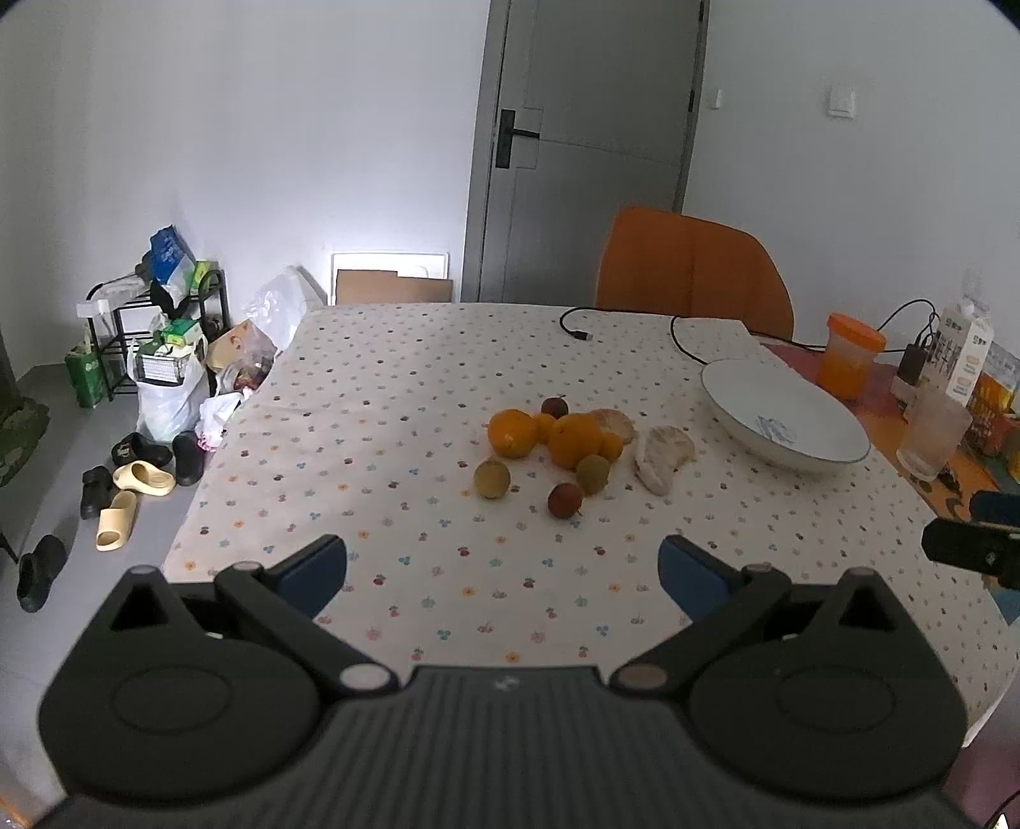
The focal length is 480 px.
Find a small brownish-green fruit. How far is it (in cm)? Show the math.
Location: (490, 476)
Endpoints: (492, 459), (492, 498)
Size in the image = 498 − 459 = 39 px
Real size ≈ 2.8 cm
Depth = focal length × real size ÷ size in the image = 480 × 2.8 ÷ 39 = 34.5 cm
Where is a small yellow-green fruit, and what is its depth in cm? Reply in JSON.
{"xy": [593, 470], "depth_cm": 34.8}
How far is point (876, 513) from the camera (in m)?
0.36
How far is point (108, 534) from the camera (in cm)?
104.3
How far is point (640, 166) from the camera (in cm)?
167.0
